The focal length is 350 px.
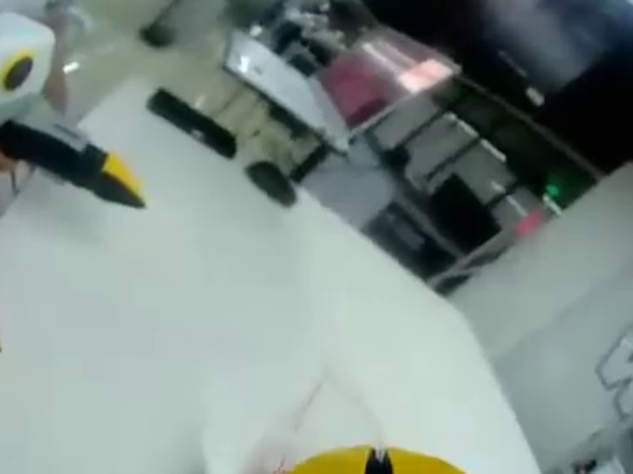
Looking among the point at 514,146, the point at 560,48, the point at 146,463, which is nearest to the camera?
the point at 146,463

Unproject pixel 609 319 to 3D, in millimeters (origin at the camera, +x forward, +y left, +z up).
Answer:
(1891, -2193, -546)

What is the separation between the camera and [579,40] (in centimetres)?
39.8

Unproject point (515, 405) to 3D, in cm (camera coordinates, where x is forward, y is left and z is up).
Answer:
(208.3, -148.4, -125.0)

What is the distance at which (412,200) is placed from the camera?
2.362 m

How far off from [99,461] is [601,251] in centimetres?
296.8

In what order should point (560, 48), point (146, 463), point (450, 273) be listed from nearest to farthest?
point (146, 463), point (560, 48), point (450, 273)

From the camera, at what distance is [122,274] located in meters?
0.254

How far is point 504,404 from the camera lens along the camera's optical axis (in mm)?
824

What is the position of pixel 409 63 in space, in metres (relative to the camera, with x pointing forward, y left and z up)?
(0.613, -0.168, 0.351)

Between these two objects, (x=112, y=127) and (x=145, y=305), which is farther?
(x=112, y=127)

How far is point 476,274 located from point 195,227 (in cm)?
277.0

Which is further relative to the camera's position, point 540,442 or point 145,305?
point 540,442

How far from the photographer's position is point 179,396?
0.219 metres

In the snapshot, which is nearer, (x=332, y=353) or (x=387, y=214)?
(x=332, y=353)

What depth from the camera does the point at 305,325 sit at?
401 mm

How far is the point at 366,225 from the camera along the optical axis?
2316 mm

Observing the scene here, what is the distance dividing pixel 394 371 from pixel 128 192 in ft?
1.390

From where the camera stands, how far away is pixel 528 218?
243.8cm

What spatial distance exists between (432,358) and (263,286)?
0.418 meters

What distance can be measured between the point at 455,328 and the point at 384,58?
0.748m

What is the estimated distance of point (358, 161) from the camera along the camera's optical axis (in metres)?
2.481

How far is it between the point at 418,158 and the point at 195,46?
306.3 centimetres
